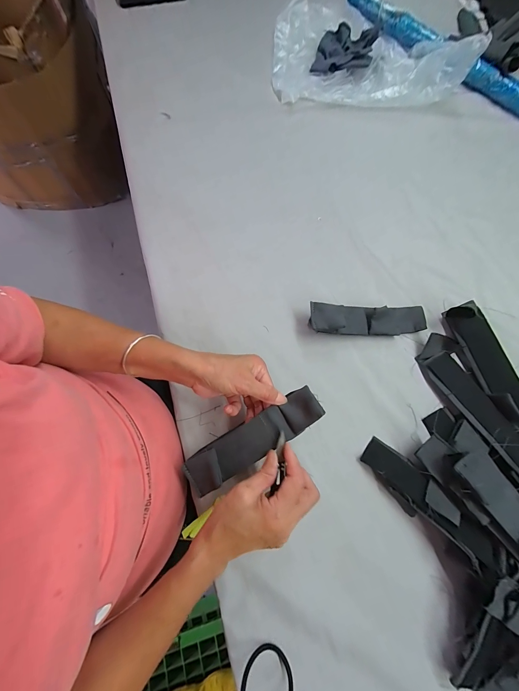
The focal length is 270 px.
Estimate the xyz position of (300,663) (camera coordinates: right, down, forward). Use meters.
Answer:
(0.048, 0.380, 0.327)

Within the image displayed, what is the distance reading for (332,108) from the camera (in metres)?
0.570

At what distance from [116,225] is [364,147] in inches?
47.89

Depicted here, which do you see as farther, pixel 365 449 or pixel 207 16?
pixel 207 16

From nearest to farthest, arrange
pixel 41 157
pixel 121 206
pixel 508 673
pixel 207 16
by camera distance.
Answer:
pixel 508 673
pixel 207 16
pixel 41 157
pixel 121 206

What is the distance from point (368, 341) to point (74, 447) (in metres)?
0.398

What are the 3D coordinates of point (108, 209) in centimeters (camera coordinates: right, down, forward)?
(-75.3, -67.5, 135.8)

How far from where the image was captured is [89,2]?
0.842 m

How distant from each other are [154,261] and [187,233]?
0.270 ft

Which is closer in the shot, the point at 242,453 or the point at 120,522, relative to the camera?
the point at 120,522

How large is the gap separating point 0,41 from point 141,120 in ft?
2.391

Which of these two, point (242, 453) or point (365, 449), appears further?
point (365, 449)

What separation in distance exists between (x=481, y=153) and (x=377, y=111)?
0.232 m

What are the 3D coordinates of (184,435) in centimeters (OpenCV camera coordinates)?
(-10.7, 12.8, 38.7)

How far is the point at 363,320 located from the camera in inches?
16.84

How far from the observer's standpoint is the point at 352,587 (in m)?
0.355

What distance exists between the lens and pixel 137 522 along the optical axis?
0.962ft

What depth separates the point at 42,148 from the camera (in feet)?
3.513

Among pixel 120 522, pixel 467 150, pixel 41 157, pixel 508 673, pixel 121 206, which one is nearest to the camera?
pixel 120 522

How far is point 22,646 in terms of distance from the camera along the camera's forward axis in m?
0.164

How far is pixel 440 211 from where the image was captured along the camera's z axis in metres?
0.538

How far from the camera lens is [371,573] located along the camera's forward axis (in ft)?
1.174

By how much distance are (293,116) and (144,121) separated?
0.998ft
